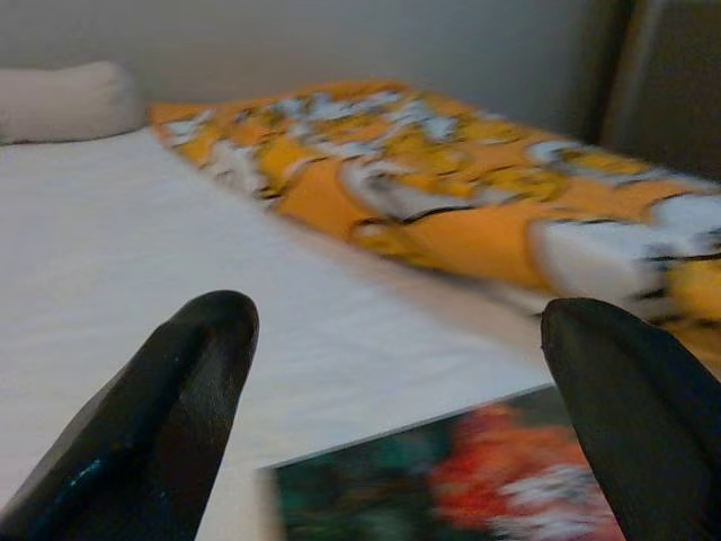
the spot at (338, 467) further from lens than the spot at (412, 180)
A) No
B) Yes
A)
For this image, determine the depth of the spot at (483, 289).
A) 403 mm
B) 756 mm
A)
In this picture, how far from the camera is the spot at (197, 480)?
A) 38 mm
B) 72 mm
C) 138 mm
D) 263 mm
B)
